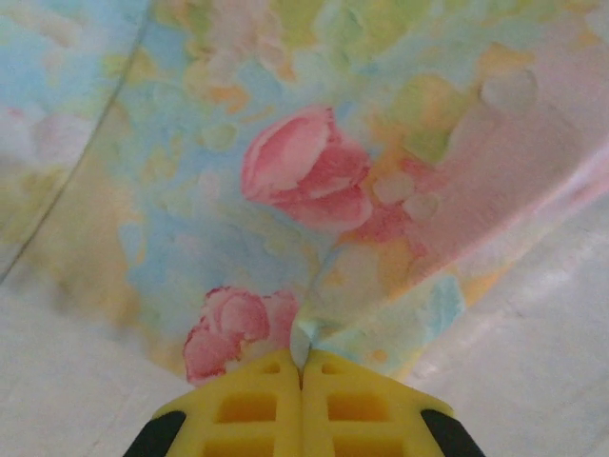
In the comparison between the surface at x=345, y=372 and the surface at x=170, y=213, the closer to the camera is the surface at x=345, y=372.
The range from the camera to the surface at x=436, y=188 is 101 millimeters.
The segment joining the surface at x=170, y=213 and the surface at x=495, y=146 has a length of 94 millimeters.
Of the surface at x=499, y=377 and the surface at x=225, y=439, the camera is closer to the surface at x=225, y=439.
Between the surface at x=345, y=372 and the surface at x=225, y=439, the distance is 29 millimeters.
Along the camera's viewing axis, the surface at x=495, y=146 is 99 millimeters out.
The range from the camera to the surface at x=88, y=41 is 109 millimeters.
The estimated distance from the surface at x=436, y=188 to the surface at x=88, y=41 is 110 millimeters.
